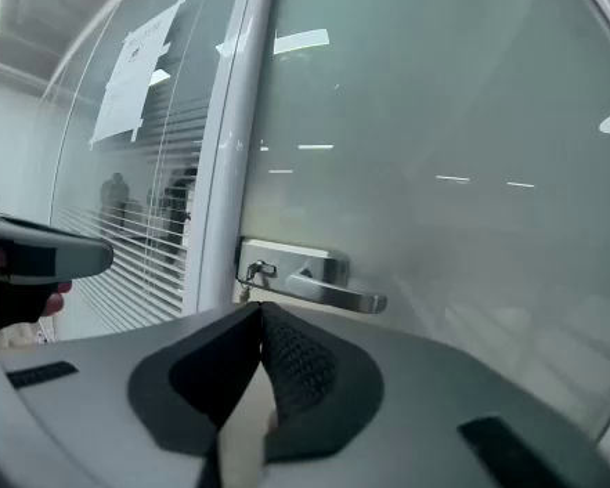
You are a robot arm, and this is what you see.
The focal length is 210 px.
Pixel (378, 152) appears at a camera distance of 26.9 cm.
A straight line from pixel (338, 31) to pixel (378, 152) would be 24.0 cm long.
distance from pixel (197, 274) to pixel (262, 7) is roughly 55.0 cm
